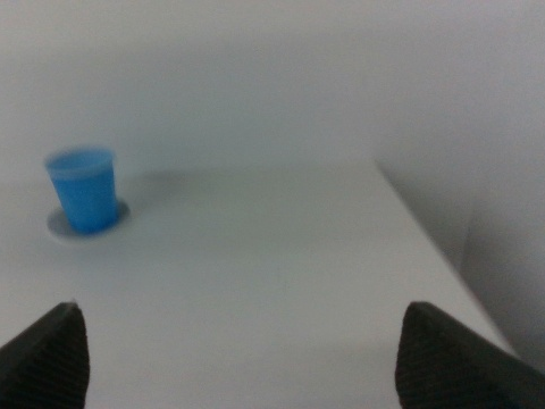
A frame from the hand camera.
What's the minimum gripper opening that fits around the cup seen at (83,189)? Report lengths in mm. About 58mm.
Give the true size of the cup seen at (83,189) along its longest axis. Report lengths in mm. I make the cup seen at (83,189) about 93mm.
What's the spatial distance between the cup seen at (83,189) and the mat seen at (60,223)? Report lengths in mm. 83mm or so.
